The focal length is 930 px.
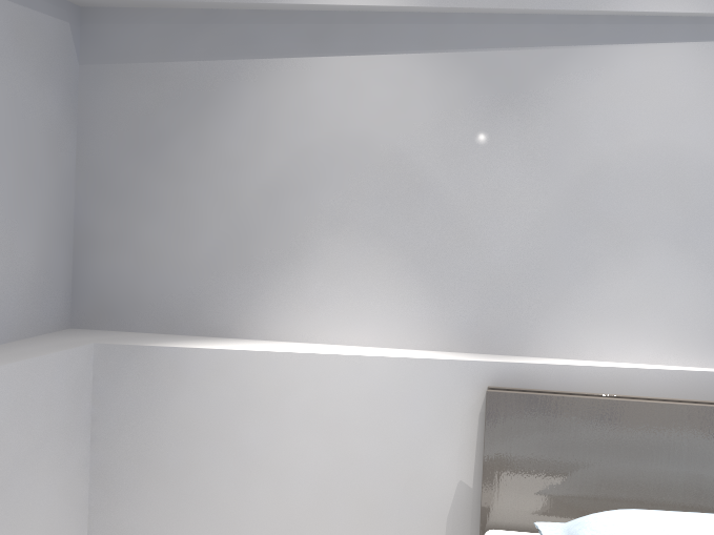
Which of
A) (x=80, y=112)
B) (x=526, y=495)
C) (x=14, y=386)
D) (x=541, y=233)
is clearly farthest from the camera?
(x=80, y=112)

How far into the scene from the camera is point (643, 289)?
114 inches

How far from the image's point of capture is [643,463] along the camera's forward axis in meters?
2.71

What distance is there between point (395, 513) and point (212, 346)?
2.55ft

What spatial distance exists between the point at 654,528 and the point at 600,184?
1.09 m

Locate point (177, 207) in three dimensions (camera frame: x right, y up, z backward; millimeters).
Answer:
(-605, 203, -3193)

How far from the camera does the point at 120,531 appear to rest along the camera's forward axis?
300cm

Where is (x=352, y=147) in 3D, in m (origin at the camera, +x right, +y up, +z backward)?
(-0.01, 0.39, -3.06)

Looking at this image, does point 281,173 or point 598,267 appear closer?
point 598,267

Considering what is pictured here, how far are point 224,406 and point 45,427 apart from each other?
52 cm

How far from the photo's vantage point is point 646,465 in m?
2.71

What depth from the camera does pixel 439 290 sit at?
3030 mm

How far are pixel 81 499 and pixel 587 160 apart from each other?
1898 mm

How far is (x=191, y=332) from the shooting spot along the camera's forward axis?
3.20 meters

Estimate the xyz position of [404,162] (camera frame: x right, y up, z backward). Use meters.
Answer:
(0.15, 0.34, -3.03)

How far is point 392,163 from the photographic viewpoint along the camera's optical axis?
304 cm

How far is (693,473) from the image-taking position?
2.68m

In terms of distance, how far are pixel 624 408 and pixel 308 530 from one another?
1045mm

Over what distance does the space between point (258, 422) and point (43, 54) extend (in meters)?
1.35

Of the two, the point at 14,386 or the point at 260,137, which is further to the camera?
the point at 260,137

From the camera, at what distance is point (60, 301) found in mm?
3211

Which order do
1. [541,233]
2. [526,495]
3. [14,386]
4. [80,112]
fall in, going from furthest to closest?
[80,112]
[541,233]
[526,495]
[14,386]

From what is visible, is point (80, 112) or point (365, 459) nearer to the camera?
point (365, 459)
